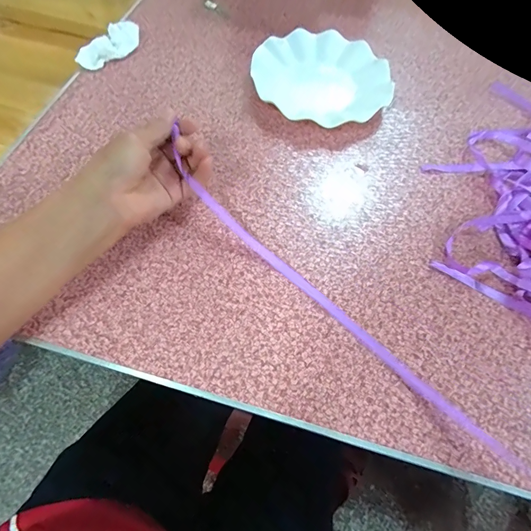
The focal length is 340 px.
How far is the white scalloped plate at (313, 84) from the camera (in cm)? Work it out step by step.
Endpoints: (251, 78), (391, 78)
Physical span ≈ 19.2 cm
Span in the image = 391 − 251 = 140 px
Distance from the camera = focal length × physical span ÷ span in the image = 340 × 19.2 ÷ 140 = 46.6 cm
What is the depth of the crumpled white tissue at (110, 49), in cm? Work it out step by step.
Endpoints: (84, 69), (137, 25)
Physical span ≈ 9.5 cm
Span in the image = √((137 − 84)² + (69 − 25)²) = 69 px
Distance from the camera = focal length × physical span ÷ span in the image = 340 × 9.5 ÷ 69 = 46.8 cm
